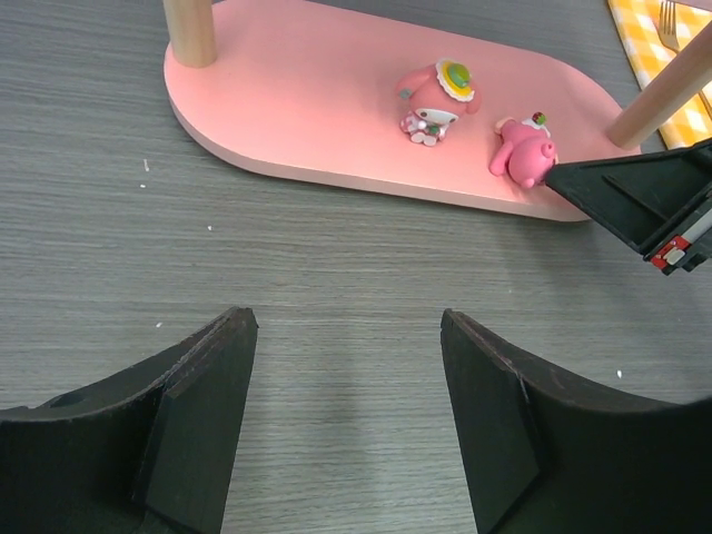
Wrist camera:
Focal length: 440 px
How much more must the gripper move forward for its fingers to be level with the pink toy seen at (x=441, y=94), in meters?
Still 0.184 meters.

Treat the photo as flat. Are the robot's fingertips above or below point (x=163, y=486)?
The robot's fingertips appear above point (x=163, y=486) in the photo.

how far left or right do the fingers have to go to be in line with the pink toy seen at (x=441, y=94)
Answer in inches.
2.3 inches to the right to line up with the pink toy seen at (x=441, y=94).

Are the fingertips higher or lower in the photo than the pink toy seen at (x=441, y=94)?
The fingertips are lower in the photo.

